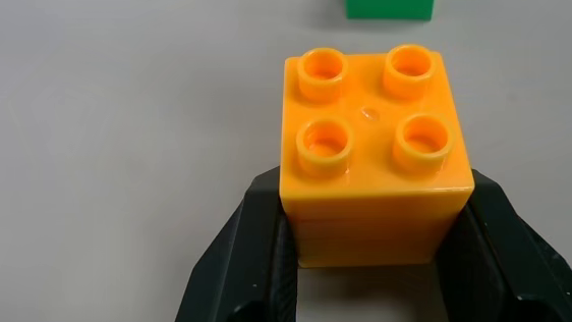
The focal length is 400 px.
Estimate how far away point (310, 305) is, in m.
0.08
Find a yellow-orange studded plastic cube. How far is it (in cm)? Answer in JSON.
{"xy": [377, 176], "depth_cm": 7.0}
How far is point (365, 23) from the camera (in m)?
0.14
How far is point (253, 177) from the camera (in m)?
0.09
